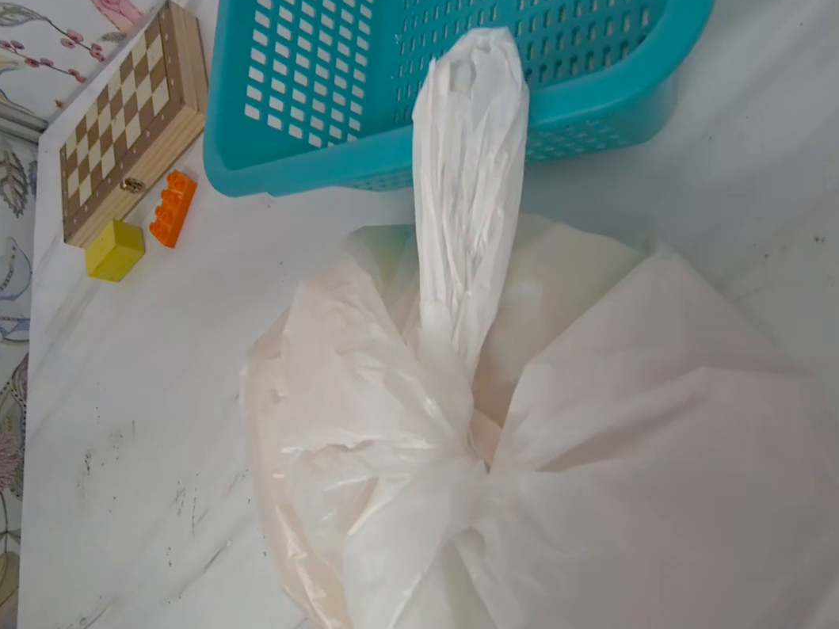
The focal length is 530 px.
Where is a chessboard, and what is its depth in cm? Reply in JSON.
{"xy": [143, 122], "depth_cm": 51.0}
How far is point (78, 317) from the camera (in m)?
0.616
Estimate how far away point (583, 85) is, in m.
0.172
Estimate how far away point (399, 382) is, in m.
0.163
